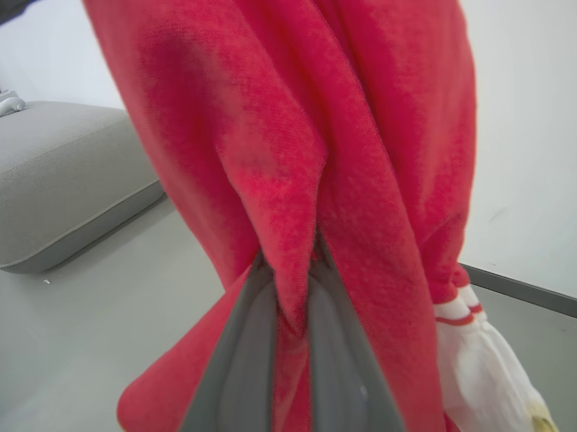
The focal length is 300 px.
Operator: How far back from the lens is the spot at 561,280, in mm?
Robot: 483 mm.
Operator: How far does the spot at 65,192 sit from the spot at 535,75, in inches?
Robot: 38.8 in.
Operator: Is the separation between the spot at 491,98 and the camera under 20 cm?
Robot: No.
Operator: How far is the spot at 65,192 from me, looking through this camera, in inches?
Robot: 29.6 in.
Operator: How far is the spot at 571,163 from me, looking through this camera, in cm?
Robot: 39.6 cm.
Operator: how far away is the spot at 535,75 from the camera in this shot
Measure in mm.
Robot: 371 mm.
